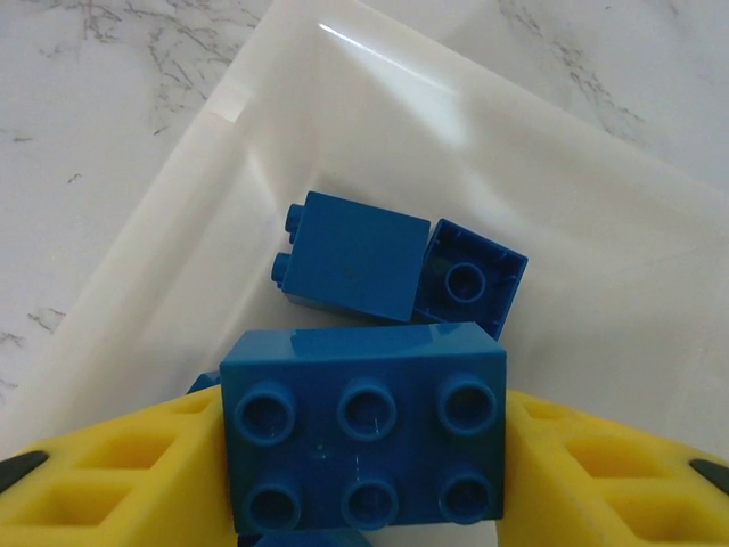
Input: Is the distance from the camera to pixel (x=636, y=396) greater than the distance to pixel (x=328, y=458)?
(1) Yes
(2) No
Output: (1) Yes
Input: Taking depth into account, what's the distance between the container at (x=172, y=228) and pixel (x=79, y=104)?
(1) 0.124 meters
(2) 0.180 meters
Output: (1) 0.124 meters
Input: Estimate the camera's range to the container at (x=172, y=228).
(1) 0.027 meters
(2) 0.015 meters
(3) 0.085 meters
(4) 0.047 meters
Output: (3) 0.085 meters
